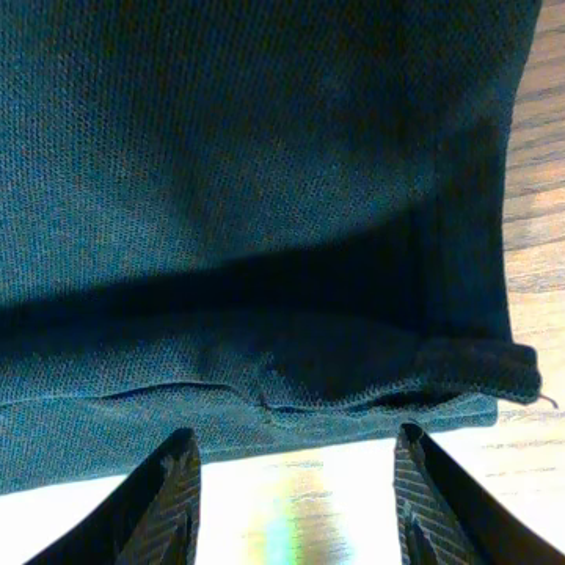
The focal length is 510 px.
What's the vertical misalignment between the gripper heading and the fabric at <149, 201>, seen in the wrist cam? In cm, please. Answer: up by 4.1
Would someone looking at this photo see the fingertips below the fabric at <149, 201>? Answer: yes
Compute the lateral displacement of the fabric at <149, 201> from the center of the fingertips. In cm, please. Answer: left by 3.1
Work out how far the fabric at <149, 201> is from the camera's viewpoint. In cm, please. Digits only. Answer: 10.9
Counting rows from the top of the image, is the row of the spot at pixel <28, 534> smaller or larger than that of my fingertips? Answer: larger
